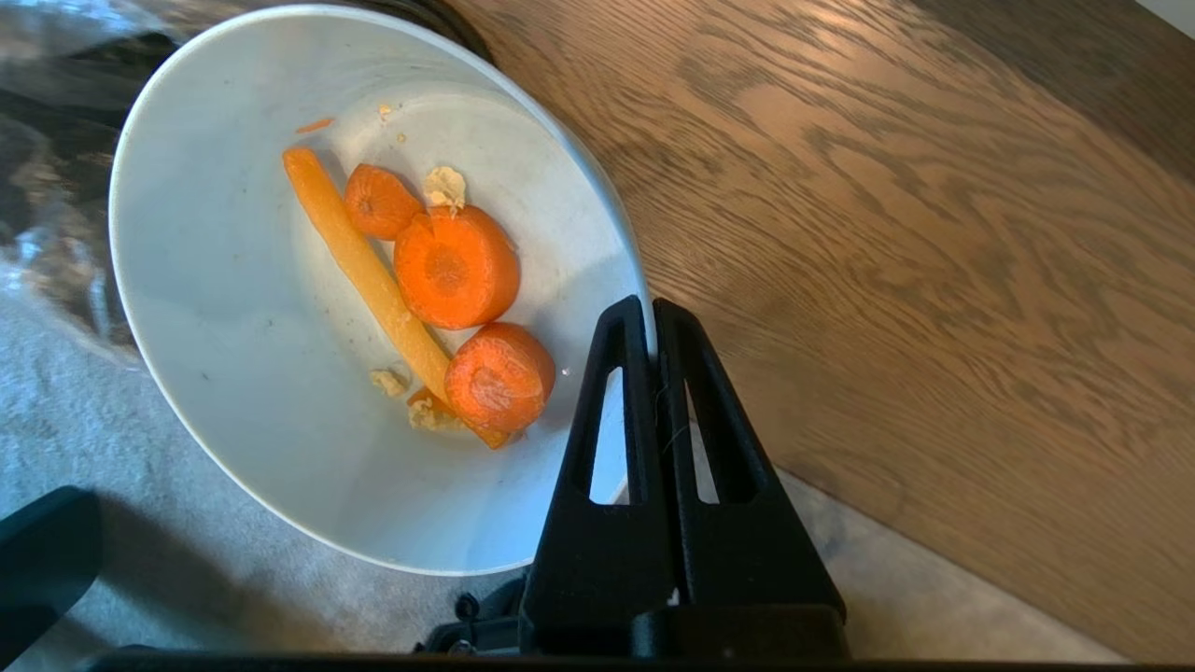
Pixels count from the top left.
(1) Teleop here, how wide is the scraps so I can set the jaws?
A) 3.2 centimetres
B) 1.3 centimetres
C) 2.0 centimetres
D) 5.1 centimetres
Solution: A)
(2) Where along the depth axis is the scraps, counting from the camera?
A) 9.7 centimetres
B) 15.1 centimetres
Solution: B)
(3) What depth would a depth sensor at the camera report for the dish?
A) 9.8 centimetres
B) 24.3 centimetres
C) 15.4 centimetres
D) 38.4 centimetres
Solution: C)
